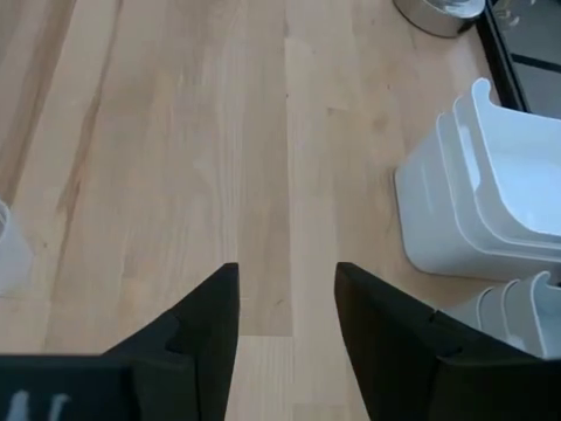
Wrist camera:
Seen from the camera, the surface at (164, 132) lies at a depth of 0.35 m.
From where the picture was taken, the surface at (188, 284) is about 0.30 m away.
From the look of it, the surface at (250, 209) is 0.34 m from the camera.
The distance separating the surface at (13, 247) and the surface at (250, 209) is roughly 0.19 m.
The range from the camera to the surface at (95, 116) is 0.34 m.
From the lens, the surface at (13, 247) is about 0.27 m away.
